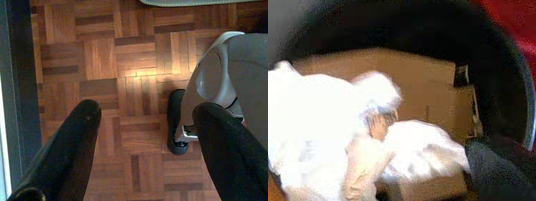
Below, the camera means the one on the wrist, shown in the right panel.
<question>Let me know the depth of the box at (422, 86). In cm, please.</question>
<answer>40.4 cm.</answer>
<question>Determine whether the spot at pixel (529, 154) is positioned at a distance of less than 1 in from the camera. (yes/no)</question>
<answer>No.</answer>
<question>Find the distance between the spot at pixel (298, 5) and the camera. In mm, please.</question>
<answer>324 mm or so.</answer>
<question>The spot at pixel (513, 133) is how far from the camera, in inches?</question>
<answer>The camera is 12.8 in from the spot at pixel (513, 133).</answer>
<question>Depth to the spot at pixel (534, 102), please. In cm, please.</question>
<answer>I'd estimate 31.2 cm.</answer>
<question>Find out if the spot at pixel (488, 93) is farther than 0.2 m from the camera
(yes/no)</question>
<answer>Yes.</answer>
